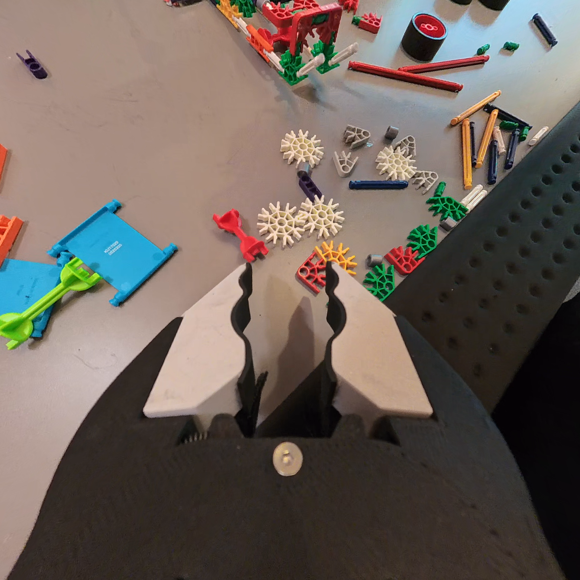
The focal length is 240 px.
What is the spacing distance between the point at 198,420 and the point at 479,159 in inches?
12.58

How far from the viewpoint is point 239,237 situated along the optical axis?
0.178 m

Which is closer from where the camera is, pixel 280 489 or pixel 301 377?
pixel 280 489

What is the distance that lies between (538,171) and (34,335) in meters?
0.417

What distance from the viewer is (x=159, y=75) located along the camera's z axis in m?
0.217

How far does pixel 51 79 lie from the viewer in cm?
19.9

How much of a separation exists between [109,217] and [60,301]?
0.065 m

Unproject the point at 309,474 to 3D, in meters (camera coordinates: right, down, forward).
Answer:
(0.004, 0.036, 0.047)

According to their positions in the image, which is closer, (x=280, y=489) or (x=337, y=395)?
(x=280, y=489)

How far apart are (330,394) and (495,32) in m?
0.507

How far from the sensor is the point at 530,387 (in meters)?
0.170

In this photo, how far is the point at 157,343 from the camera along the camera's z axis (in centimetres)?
8.1

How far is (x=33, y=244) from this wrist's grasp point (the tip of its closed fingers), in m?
0.173

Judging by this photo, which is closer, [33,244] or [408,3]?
[33,244]

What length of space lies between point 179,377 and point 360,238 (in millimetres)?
175

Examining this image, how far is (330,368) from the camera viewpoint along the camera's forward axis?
0.072m

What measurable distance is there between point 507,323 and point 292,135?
0.228m

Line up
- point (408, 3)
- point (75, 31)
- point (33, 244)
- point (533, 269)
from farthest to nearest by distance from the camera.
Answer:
point (408, 3) → point (75, 31) → point (533, 269) → point (33, 244)

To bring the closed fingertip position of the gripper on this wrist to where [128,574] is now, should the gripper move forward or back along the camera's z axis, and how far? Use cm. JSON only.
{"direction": "back", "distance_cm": 11.5}

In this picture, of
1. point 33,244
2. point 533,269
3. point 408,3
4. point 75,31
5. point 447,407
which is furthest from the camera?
point 408,3

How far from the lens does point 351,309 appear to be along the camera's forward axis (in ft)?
0.315

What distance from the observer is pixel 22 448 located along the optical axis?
0.440 ft

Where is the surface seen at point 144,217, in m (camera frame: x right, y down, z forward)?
(-0.108, -0.054, 0.180)

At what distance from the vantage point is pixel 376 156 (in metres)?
0.230

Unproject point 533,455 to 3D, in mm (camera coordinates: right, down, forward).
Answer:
(149, 101, 149)

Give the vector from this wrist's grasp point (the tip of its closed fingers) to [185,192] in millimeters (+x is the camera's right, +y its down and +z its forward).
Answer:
(-82, -61, 39)

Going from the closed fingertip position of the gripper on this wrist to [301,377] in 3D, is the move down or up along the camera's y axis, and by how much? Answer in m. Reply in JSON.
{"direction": "down", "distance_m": 0.075}
